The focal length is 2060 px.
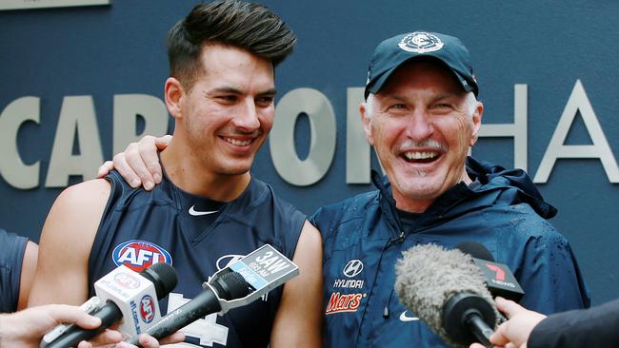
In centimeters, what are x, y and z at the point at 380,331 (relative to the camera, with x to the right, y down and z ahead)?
(21, 46, 595)

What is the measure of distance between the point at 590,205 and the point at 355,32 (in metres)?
1.61

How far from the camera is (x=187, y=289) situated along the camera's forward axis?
620cm

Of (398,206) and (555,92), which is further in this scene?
(555,92)

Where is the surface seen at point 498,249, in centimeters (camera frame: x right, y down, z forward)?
(53, 21, 582)

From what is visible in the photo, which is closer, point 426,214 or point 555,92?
point 426,214

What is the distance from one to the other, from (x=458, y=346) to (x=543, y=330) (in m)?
0.34

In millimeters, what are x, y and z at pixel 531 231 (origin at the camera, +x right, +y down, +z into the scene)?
(625, 162, 5773)

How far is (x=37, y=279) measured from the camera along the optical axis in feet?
20.4

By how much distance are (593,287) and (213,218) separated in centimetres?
366

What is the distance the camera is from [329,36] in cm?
1067

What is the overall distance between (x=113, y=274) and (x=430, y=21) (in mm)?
5765

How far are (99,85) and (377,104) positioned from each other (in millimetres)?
5238

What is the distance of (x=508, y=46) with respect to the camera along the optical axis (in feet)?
33.1

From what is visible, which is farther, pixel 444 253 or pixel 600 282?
pixel 600 282

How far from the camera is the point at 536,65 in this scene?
9984mm

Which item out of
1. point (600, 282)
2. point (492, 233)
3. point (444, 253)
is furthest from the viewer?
point (600, 282)

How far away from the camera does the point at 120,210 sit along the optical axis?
638 centimetres

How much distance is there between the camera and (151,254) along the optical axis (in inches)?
248

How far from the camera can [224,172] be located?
6.41 meters

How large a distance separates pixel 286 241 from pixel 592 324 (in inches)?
108

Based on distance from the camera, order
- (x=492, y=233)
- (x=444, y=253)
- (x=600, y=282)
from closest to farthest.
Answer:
(x=444, y=253)
(x=492, y=233)
(x=600, y=282)

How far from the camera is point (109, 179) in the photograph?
656cm
